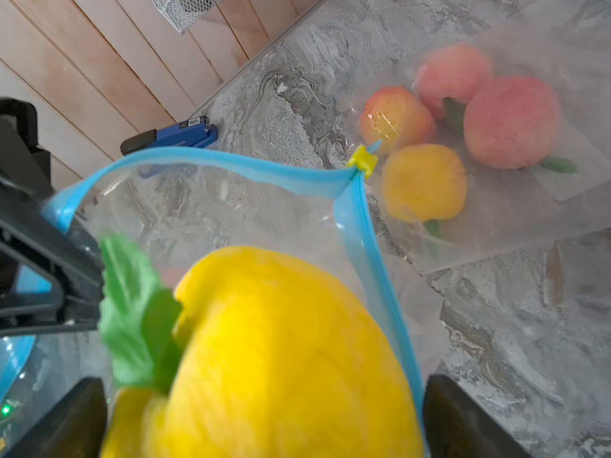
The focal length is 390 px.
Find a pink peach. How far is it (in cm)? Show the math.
Position in the image: (512, 115)
Opposite edges: (512, 76), (512, 168)
Apparent size = 168 - 76 = 92 px
Real size ≈ 7.6 cm
Distance from the camera = focal length · real size / apparent size = 390 · 7.6 / 92 = 32.2 cm
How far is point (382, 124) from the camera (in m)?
0.398
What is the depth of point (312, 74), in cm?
59.6
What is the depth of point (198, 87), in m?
0.776
